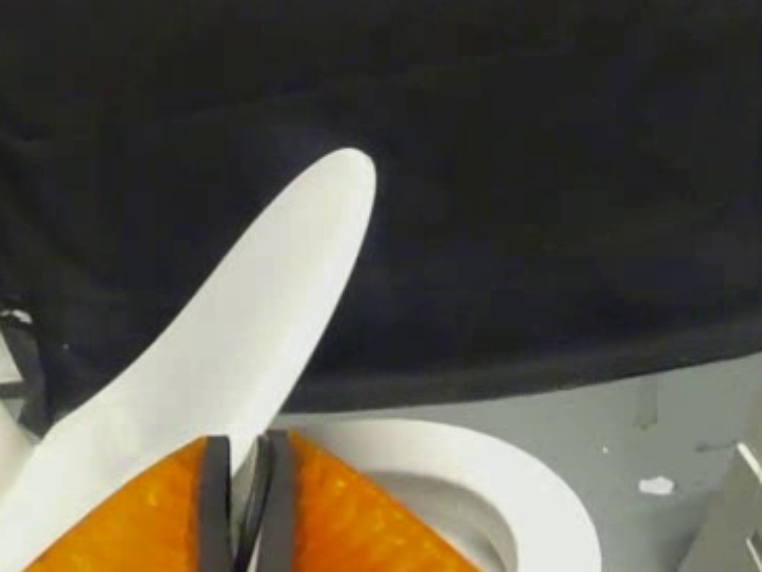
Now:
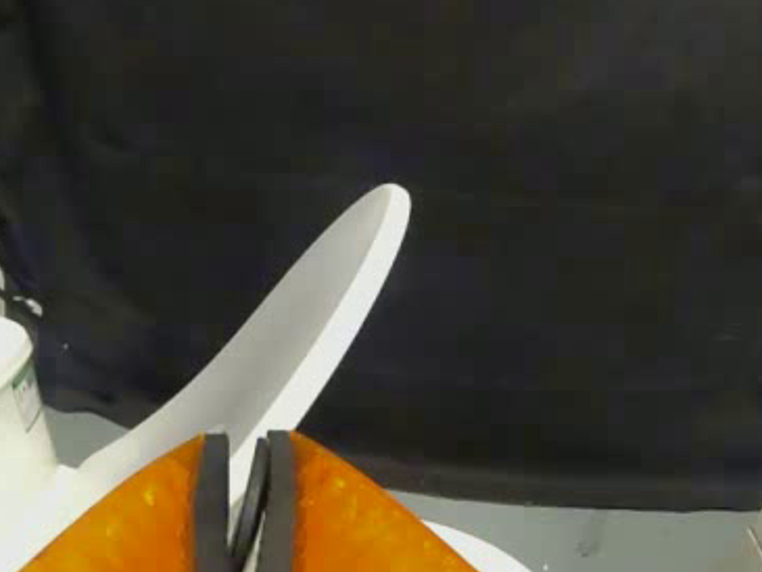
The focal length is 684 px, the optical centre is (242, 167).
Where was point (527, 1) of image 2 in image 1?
out of view
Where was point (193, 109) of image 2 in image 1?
[94, 80]
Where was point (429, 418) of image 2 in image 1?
[443, 322]
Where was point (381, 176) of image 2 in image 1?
[288, 92]
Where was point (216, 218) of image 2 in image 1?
[155, 177]
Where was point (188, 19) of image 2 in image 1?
out of view
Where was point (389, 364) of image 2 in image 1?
[376, 275]
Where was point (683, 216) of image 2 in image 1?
[610, 50]
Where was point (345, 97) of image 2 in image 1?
[226, 26]
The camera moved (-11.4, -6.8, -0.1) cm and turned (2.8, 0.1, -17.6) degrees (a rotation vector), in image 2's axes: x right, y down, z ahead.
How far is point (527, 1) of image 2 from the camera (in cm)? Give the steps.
Match in image 1: out of view, so can't triangulate
Estimated depth ~ 89.1 cm
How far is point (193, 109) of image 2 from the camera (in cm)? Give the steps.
Match in image 1: (94, 80)
Lens distortion: too large to triangulate
Estimated depth ~ 111.6 cm
